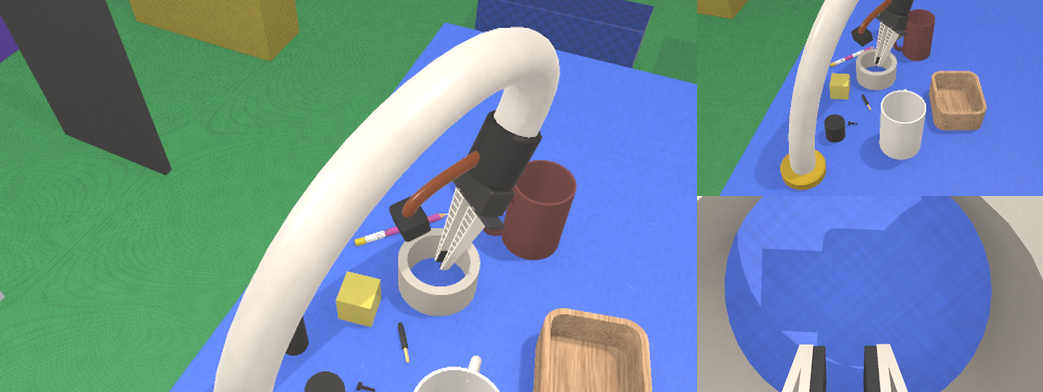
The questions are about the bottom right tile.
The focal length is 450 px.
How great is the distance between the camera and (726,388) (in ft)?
0.376

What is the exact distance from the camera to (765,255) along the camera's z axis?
0.408ft

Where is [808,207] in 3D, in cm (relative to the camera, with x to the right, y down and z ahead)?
(-1.7, -2.4, 12.1)

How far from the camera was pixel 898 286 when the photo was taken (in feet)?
0.412

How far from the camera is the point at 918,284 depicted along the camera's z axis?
125 mm

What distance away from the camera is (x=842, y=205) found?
0.394 ft

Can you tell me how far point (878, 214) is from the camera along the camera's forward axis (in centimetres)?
12.1

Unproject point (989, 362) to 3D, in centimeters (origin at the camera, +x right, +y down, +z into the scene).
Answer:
(3.1, 1.8, 11.7)

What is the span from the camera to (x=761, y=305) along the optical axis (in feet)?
0.420

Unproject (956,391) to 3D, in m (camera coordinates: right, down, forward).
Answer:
(0.024, 0.027, 0.126)

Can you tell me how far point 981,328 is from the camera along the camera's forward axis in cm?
12.8

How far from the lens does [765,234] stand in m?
0.123
